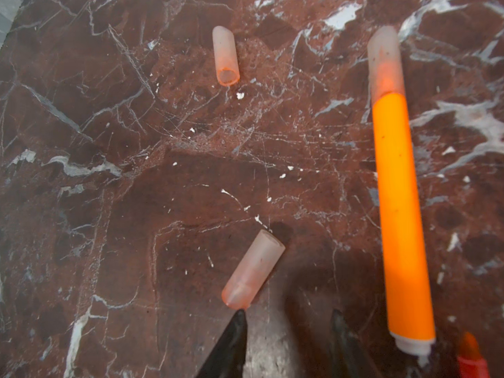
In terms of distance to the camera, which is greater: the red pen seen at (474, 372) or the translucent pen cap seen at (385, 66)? The translucent pen cap.
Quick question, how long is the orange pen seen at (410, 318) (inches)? 5.3 inches.
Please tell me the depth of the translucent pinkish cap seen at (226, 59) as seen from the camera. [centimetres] 15.4 centimetres.
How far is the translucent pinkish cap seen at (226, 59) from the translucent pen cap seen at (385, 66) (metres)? 0.101 metres.
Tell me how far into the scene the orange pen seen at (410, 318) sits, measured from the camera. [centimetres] 8.3 centimetres.
